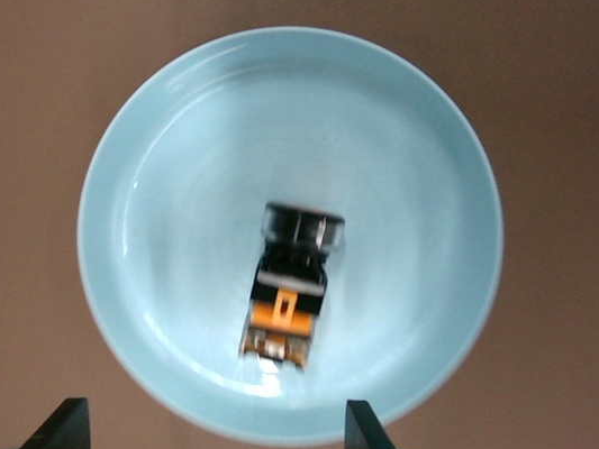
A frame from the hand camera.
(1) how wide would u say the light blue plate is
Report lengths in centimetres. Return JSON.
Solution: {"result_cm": 18.6}
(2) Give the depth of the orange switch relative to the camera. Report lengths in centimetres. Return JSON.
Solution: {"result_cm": 18.0}
